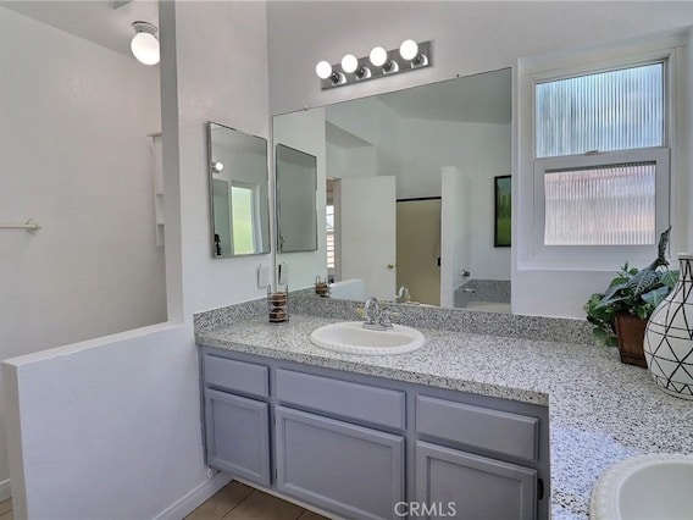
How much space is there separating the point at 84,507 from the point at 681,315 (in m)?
2.02

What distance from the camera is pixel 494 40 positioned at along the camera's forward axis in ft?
5.14

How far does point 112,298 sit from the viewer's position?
236 cm

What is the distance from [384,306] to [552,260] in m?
0.79

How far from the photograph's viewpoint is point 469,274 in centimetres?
170

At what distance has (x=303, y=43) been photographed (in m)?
2.02

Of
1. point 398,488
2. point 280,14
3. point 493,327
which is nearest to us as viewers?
point 398,488

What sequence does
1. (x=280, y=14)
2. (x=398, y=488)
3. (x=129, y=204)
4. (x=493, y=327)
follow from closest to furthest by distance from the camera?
(x=398, y=488)
(x=493, y=327)
(x=280, y=14)
(x=129, y=204)

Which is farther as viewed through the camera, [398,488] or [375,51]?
[375,51]

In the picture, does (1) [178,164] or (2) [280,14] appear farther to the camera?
(2) [280,14]

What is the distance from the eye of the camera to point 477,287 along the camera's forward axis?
1.68 metres

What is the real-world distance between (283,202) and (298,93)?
2.00 feet

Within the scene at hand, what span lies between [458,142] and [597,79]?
0.57 m

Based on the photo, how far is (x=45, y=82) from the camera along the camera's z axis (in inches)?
78.2

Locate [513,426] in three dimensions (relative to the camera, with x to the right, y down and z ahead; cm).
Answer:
(51, 51, 111)

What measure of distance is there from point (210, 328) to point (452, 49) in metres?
1.73

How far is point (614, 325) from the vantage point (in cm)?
126

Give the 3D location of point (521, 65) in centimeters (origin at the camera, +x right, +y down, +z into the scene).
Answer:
(74, -83, 155)

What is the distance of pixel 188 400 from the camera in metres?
1.75

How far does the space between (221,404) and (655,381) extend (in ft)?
5.47

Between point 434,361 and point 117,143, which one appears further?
point 117,143

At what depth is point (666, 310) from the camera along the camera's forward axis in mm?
980

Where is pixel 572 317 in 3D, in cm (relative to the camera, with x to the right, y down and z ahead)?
(92, 24, 148)
